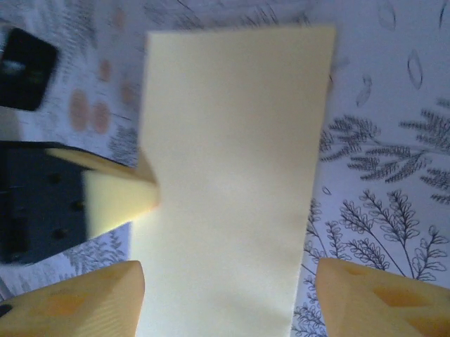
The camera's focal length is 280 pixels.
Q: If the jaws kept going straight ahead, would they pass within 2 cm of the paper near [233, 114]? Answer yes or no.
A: No.
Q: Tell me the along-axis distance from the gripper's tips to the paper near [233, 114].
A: About 81 mm.
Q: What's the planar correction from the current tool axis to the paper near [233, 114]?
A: 3 mm to the right, 35 mm up.
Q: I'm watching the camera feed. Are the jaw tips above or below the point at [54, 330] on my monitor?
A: Above.
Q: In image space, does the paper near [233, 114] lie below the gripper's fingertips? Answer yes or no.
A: No.
